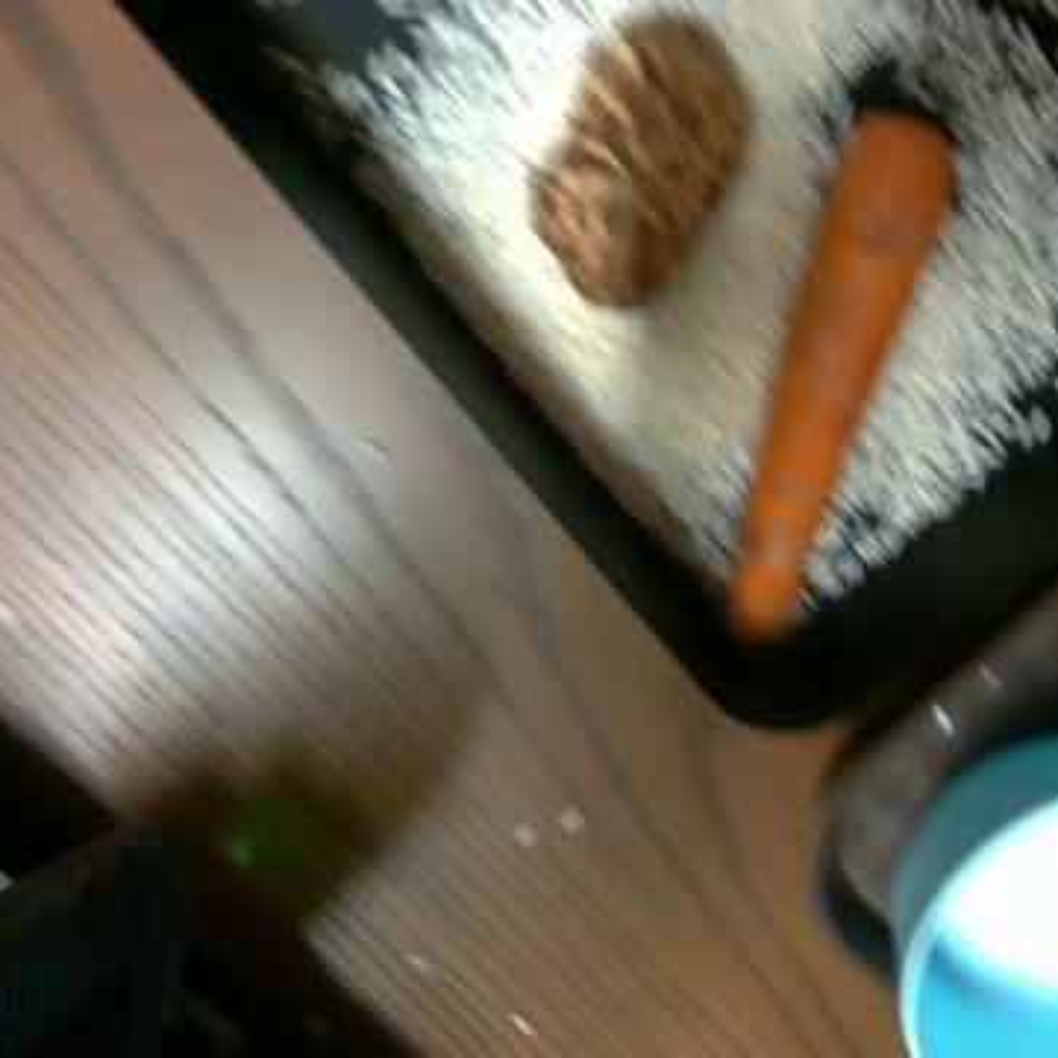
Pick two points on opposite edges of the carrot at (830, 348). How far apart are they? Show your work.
True span ≈ 12.7 cm
Opposite edges: (729, 615), (918, 118)
Span in the image = √((918 − 729)² + (615 − 118)²) = 532 px
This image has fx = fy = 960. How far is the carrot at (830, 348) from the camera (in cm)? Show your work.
Distance from the camera = focal length × true span ÷ span in the image = 960 × 12.7 ÷ 532 = 22.9 cm
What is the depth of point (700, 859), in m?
0.291
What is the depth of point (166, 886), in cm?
9.3
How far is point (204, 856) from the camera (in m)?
0.276
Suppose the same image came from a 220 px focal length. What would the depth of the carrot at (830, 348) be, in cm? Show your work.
Distance from the camera = focal length × true span ÷ span in the image = 220 × 12.7 ÷ 532 = 5.3 cm
